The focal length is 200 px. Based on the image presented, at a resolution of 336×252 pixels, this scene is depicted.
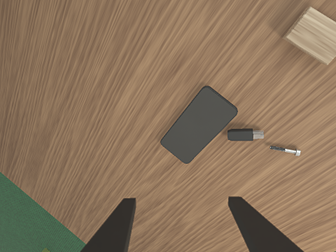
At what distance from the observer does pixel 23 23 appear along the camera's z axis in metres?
0.398

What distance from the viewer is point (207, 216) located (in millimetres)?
426

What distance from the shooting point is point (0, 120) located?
0.543m

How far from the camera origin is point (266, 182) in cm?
35.3

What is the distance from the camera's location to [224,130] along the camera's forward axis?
1.125 ft

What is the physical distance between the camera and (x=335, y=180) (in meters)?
0.314

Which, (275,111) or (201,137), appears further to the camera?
(201,137)

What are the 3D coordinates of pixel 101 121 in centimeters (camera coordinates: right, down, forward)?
(-13.9, -1.0, 42.6)

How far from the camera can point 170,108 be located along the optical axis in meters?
0.361

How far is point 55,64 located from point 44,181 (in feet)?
1.175

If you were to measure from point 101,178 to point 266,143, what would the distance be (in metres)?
0.375

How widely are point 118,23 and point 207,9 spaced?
0.147m

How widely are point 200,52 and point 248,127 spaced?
5.57 inches

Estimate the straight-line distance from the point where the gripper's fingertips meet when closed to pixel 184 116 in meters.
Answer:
0.244

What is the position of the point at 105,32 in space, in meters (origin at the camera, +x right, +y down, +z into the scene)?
(-0.108, -0.161, 0.348)

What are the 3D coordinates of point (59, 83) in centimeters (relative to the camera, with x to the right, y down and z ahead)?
(-23.0, -9.0, 42.6)

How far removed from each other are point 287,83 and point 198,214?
30.7 cm

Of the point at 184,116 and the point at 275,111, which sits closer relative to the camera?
the point at 275,111

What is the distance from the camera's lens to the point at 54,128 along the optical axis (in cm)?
48.4

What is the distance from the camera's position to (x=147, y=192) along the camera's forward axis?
46.0 centimetres

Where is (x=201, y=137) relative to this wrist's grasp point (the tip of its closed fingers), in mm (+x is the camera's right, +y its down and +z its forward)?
(50, -22, 241)

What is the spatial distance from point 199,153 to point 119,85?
0.196m
